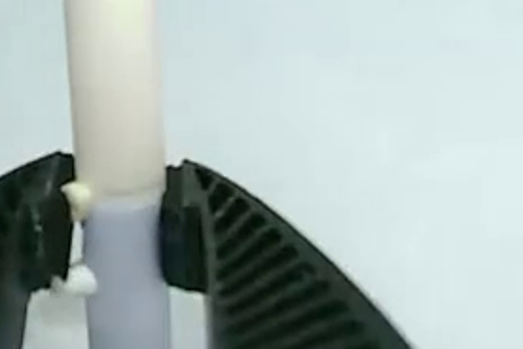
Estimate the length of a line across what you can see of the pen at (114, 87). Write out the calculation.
True span ≈ 1.3 cm
Endpoints: (70, 89), (159, 85)
Span in pixels = √((159 − 70)² + (89 − 85)²) = 89 px
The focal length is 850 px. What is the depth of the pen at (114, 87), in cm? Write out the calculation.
Distance from the camera = focal length × true span / span in pixels = 850 × 1.3 / 89 = 12.4 cm
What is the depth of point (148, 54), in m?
0.126
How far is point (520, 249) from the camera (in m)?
0.338
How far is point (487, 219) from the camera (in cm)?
35.3
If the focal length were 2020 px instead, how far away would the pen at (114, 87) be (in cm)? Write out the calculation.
Distance from the camera = focal length × true span / span in pixels = 2020 × 1.3 / 89 = 29.5 cm
